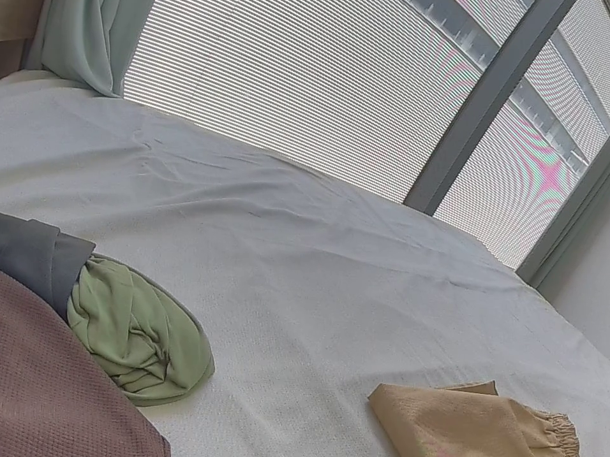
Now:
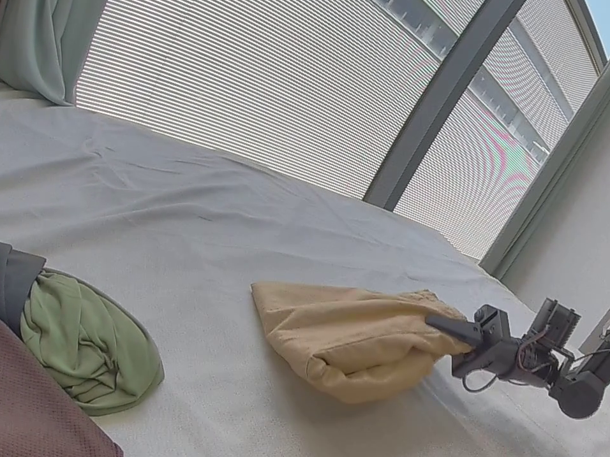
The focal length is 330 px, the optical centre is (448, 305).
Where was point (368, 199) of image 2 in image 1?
[408, 204]
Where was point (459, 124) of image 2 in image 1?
[498, 133]
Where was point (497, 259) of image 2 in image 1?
[533, 269]
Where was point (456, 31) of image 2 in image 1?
[497, 40]
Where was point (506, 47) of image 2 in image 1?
[546, 56]
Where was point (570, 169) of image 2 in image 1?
[609, 181]
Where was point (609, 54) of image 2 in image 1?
out of view
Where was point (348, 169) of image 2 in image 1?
[387, 174]
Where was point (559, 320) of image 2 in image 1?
moved
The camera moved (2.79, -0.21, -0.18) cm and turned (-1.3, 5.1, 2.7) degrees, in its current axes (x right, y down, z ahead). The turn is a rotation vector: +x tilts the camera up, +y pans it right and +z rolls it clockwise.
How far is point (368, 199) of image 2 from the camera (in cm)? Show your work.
In image 1: (408, 204)
Lens distortion: small
Without the rotation = (408, 204) rotated by (1.3, -5.1, -2.7) degrees = (372, 197)
Shift in x = 372 - 368 = 4 px, too small to triangulate
Estimated depth: about 154.5 cm
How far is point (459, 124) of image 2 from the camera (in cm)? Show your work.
In image 1: (498, 133)
Lens distortion: too large to triangulate
Estimated depth: about 151.3 cm
